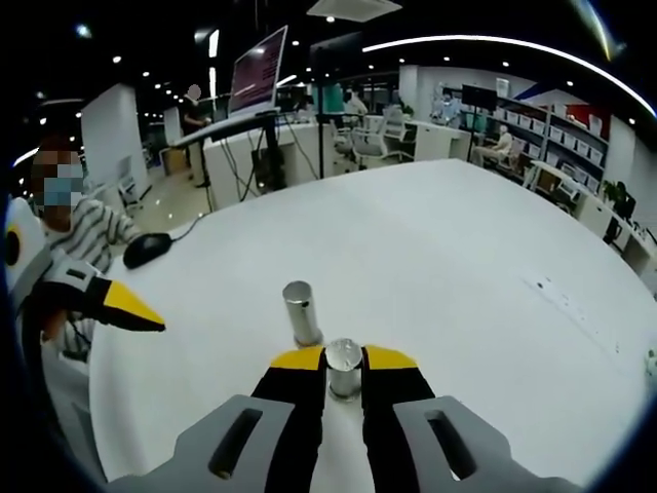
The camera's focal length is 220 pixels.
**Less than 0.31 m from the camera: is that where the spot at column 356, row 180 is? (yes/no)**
No

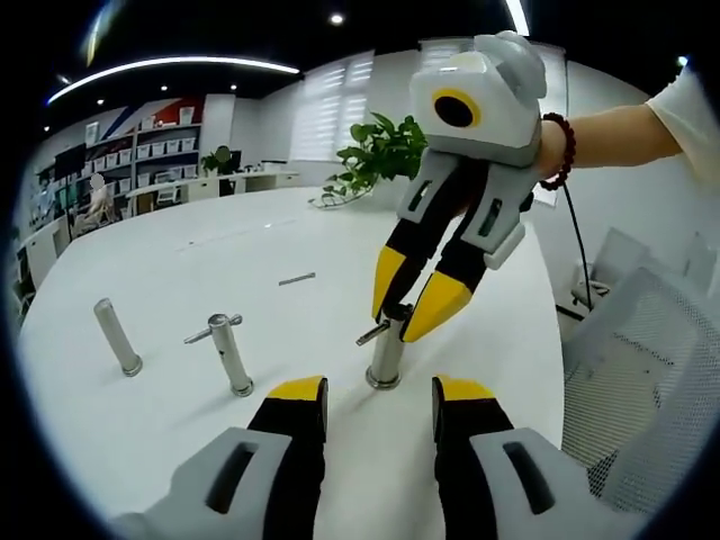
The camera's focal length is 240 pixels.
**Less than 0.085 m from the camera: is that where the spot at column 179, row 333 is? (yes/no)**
No

